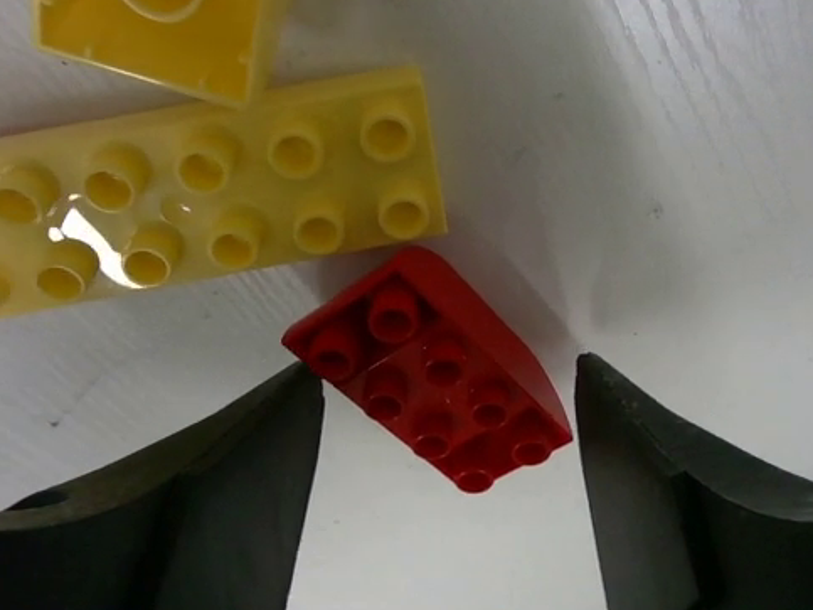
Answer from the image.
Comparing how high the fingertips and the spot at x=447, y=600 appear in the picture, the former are higher.
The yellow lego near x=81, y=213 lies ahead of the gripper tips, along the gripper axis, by 5 millimetres.
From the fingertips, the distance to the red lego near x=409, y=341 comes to 18 millimetres.
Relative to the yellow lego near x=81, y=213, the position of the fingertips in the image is lower.
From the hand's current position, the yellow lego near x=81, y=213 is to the left.
